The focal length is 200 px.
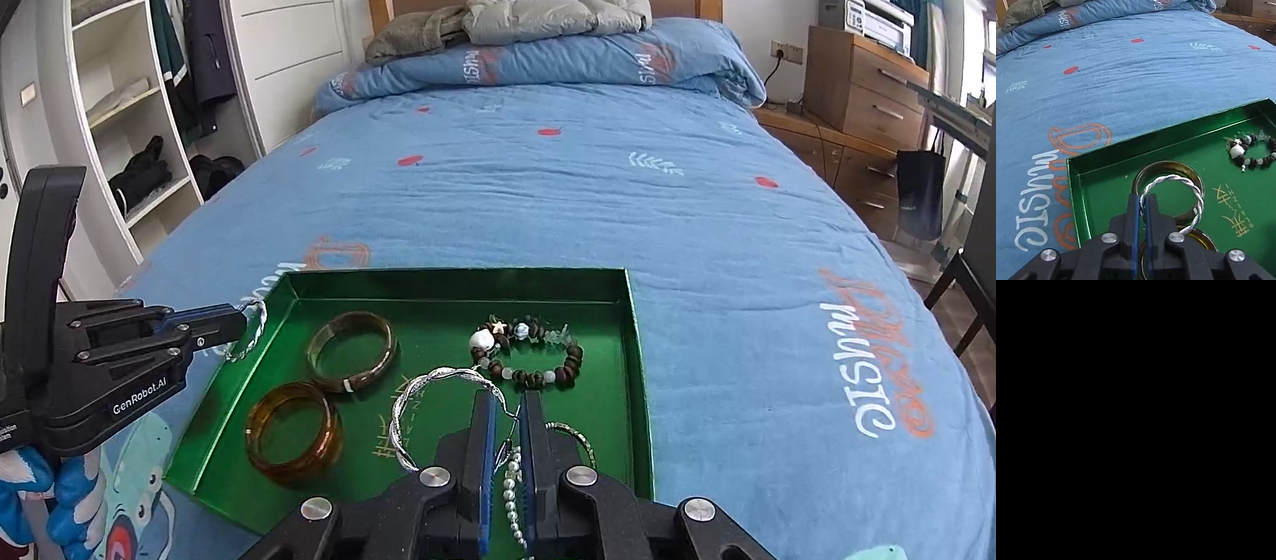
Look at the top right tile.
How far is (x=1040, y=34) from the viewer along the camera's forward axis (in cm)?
93.8

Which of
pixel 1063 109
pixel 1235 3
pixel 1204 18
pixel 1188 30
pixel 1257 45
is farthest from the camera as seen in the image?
pixel 1235 3

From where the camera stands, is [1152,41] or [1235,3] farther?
[1235,3]

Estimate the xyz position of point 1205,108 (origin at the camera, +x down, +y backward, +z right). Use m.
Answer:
(-0.052, -0.301, 0.112)

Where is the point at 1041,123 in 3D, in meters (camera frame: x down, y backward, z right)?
(-0.032, -0.333, -0.176)

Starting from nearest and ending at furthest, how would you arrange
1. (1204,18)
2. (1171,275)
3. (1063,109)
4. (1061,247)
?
(1171,275) < (1061,247) < (1063,109) < (1204,18)

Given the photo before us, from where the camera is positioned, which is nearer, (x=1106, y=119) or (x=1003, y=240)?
(x=1003, y=240)

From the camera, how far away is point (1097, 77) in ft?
1.40

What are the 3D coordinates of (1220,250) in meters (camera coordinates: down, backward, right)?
(0.106, -0.153, 0.080)

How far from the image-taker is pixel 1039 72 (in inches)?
20.72

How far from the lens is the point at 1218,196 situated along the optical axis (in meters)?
0.19

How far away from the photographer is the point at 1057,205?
8.33 inches

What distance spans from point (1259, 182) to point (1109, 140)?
0.673 feet

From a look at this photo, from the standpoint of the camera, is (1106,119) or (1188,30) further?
(1188,30)

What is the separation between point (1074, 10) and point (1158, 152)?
1.07m

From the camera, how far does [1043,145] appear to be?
28.7cm

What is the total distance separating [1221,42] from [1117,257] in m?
0.67

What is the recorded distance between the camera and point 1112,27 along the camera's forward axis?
78.1cm

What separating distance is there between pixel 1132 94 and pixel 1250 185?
25.1 centimetres

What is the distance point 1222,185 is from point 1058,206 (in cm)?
19.1

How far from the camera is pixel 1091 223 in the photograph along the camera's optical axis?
0.19 metres

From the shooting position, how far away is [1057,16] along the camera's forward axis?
894 millimetres

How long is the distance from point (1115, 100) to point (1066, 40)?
624mm
